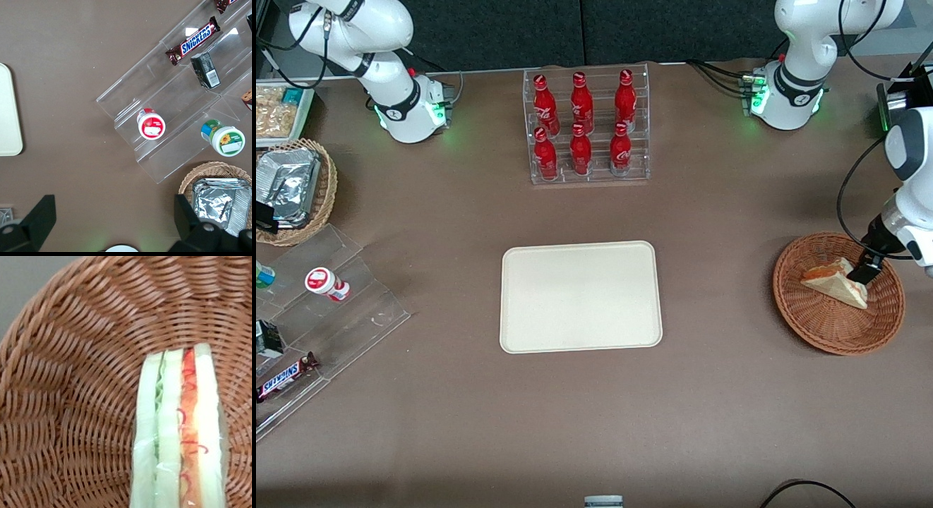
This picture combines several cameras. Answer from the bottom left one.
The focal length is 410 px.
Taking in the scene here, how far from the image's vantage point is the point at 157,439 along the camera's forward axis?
0.773 feet

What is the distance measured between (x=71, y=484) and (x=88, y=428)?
44 mm

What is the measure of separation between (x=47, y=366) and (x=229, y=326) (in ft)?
0.429

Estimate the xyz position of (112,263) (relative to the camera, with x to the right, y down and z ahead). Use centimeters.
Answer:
(-0.7, -7.2, 27.3)

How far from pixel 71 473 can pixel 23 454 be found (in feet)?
0.124

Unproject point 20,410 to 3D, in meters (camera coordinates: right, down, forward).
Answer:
(-0.069, 0.021, 0.298)

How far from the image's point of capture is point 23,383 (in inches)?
11.60

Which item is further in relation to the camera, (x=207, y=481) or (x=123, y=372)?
(x=123, y=372)

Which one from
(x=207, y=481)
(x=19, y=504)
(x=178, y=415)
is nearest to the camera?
(x=207, y=481)

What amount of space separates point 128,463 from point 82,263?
0.452 ft

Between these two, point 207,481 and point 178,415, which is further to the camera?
point 178,415

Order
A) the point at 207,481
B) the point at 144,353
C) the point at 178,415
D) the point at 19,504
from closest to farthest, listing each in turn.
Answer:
the point at 207,481, the point at 178,415, the point at 19,504, the point at 144,353

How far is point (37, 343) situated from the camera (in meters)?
0.291

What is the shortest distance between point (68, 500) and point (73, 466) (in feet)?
0.086

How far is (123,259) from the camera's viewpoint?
27.2 cm

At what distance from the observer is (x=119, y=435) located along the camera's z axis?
31.1 cm

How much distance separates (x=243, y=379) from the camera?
0.959 feet

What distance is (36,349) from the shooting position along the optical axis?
29.2cm

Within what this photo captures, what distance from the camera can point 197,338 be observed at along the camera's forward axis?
0.302 m

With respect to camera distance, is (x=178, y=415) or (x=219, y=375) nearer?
(x=178, y=415)

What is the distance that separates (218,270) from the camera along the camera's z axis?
0.916 ft

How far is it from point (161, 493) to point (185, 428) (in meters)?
0.044

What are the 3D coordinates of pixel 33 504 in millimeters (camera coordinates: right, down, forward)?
(-64, 86, 298)
